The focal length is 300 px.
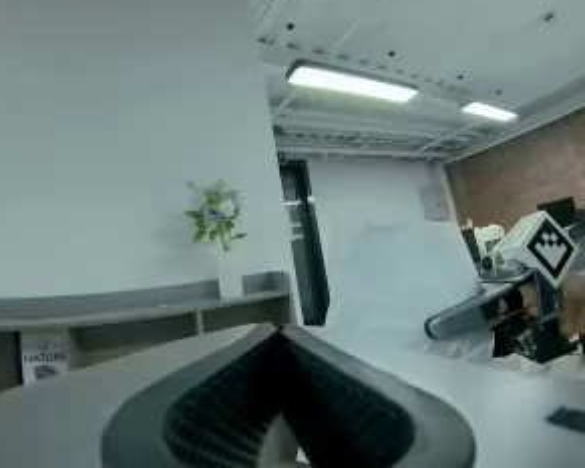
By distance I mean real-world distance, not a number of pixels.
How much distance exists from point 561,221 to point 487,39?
9.244 ft

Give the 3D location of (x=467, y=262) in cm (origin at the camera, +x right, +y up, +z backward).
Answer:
(21.3, -4.0, -35.1)

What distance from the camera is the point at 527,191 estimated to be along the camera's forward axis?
4.01 metres

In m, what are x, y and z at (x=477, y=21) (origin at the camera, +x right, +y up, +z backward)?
(1.548, 1.665, -1.890)

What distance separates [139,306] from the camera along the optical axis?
2.523 feet

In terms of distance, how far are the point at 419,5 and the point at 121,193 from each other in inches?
88.21

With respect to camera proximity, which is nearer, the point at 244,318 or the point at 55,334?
the point at 55,334

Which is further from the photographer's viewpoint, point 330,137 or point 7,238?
point 330,137

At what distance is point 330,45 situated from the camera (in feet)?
6.79

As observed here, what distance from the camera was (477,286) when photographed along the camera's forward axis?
13.37 inches

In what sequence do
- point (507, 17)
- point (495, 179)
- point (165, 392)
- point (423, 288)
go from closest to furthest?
point (165, 392) < point (423, 288) < point (507, 17) < point (495, 179)

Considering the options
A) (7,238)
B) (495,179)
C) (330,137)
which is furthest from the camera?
(495,179)

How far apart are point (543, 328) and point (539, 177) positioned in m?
5.01

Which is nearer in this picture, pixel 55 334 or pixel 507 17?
pixel 55 334

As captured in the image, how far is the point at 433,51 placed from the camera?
2288 millimetres

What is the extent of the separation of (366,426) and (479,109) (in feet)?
12.54

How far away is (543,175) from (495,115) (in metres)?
1.55

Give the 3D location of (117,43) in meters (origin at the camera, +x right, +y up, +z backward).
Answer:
(-0.595, 0.626, -0.804)

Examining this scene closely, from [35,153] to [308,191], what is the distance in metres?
3.40

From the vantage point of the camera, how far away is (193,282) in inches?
33.65

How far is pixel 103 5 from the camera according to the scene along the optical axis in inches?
30.89

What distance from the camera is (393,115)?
11.562ft

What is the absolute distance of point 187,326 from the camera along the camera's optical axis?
0.84 meters
